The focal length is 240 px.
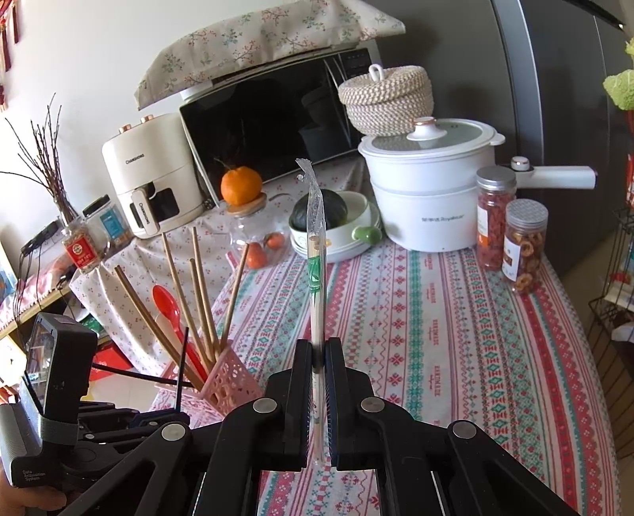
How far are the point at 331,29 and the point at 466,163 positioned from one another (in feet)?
1.42

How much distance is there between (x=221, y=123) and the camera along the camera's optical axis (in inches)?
22.08

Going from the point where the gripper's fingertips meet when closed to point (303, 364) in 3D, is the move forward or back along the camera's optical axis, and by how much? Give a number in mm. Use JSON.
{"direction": "back", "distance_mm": 28}

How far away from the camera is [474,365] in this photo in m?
0.29

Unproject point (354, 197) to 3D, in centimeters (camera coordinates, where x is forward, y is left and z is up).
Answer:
(55.6, -7.0, 13.4)

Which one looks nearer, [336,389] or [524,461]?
[336,389]

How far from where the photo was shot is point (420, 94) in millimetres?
411

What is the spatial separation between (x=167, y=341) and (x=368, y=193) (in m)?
0.63

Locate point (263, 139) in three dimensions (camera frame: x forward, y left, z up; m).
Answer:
(0.612, 0.124, 0.287)

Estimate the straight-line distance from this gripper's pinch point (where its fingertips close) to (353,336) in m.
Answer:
0.27

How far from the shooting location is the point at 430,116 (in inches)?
16.75

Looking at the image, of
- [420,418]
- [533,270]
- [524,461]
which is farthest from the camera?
[533,270]

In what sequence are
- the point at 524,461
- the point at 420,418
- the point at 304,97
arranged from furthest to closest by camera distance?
the point at 304,97 > the point at 420,418 > the point at 524,461

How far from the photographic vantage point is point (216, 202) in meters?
0.67

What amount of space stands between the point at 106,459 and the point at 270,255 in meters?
0.52

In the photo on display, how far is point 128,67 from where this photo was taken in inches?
25.15

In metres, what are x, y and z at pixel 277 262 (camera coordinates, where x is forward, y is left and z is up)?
(0.592, 0.082, 0.008)

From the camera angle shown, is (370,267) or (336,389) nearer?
(336,389)

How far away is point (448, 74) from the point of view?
1.880 ft

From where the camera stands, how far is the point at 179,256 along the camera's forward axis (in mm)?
723

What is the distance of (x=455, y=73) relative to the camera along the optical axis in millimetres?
548

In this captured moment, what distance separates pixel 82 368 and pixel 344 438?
0.15m

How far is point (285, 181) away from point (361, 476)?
0.63 metres

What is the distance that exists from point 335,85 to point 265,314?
51.5cm

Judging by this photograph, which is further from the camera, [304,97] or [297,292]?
[304,97]

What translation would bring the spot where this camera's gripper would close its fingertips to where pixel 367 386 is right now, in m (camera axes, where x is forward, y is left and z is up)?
(-0.038, -0.015, -0.003)

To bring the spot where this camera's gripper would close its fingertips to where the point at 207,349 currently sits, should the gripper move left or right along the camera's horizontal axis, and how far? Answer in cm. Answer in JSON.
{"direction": "left", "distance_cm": 11.7}
